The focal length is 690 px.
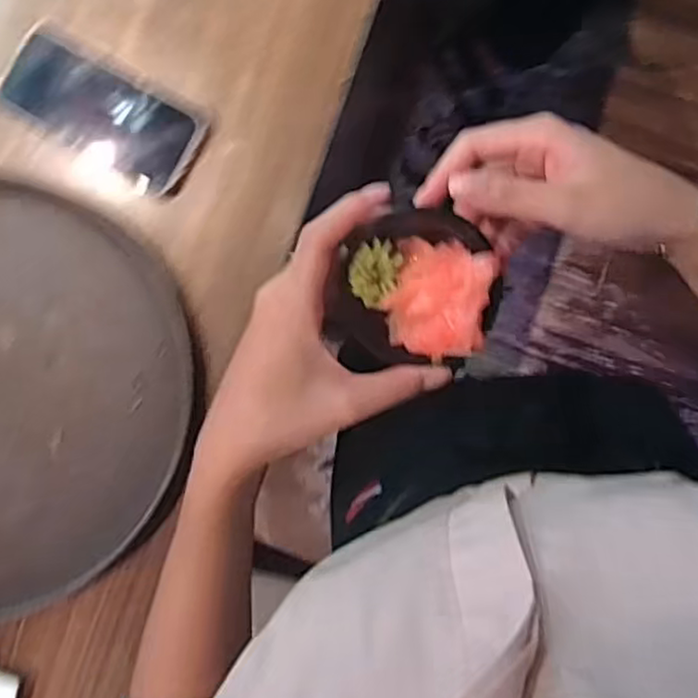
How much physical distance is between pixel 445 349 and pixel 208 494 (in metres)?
0.15

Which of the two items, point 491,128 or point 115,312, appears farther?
point 115,312

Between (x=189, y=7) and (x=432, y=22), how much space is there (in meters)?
0.86

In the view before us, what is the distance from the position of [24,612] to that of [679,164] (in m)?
1.43

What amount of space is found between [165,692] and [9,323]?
1.040ft

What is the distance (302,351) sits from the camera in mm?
349

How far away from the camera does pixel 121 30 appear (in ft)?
1.78

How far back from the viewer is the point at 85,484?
595mm

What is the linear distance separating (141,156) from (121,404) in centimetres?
20.4

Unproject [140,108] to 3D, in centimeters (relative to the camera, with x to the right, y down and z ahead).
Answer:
(-16.9, -20.1, 54.9)

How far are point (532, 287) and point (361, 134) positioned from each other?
47.6 cm

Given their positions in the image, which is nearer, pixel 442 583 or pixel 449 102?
pixel 442 583

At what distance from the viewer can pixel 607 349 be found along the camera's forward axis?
1.45 m

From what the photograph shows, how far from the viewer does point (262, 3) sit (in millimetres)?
549

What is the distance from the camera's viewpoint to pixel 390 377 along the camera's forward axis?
1.188 feet

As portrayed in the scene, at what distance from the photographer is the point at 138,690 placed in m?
0.43

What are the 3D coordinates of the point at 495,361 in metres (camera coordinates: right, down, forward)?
(0.314, 0.013, 1.456)

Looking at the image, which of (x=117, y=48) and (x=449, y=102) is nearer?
(x=117, y=48)

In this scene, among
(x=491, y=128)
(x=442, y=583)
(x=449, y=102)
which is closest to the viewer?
(x=442, y=583)

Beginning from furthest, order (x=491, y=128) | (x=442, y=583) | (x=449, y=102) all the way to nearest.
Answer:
1. (x=449, y=102)
2. (x=491, y=128)
3. (x=442, y=583)

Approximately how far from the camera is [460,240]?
1.175ft

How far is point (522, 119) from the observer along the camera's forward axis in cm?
33.9

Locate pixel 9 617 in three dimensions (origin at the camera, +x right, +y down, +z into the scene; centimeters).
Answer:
(-26.8, 20.5, 60.6)
